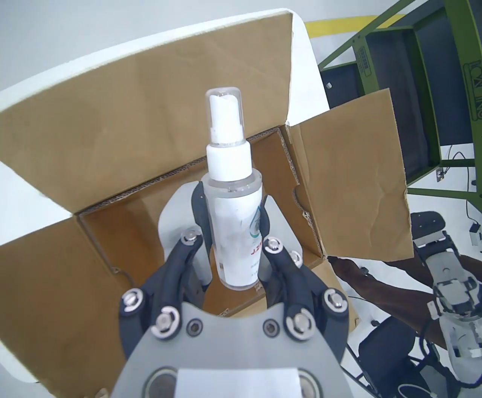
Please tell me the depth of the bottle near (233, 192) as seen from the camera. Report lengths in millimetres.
Approximately 101 millimetres.
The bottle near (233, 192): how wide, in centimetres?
Approximately 3.5 centimetres.
